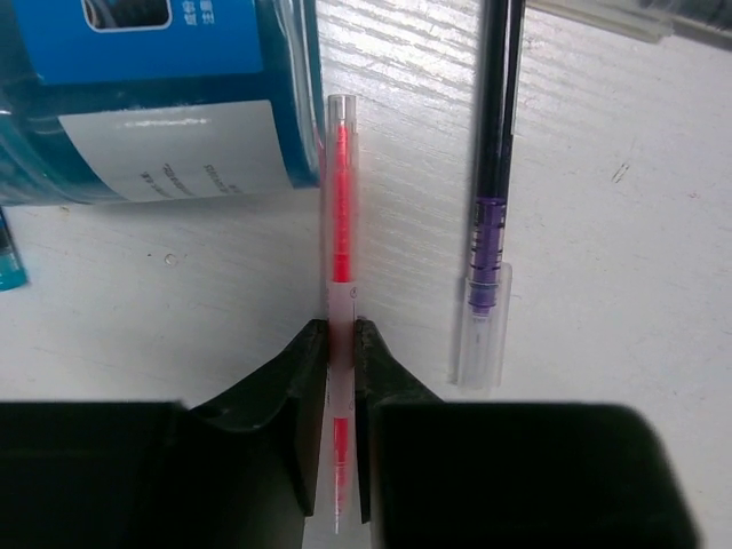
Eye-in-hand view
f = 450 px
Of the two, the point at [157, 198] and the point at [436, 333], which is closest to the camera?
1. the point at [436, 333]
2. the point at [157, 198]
2.
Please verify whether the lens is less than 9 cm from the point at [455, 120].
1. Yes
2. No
2.
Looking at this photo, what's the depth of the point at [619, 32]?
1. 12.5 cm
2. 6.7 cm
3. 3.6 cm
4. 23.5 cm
1.
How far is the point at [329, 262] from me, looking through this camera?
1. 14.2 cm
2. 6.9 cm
1.
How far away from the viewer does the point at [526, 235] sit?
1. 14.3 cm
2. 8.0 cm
1.
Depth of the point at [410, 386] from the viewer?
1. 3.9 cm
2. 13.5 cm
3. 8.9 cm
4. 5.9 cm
3.
